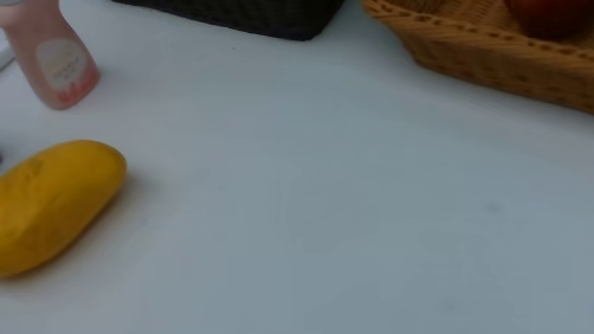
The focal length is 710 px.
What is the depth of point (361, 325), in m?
0.43
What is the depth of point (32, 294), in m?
0.47
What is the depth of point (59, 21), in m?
0.54
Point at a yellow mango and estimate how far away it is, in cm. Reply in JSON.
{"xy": [53, 204], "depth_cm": 45.0}
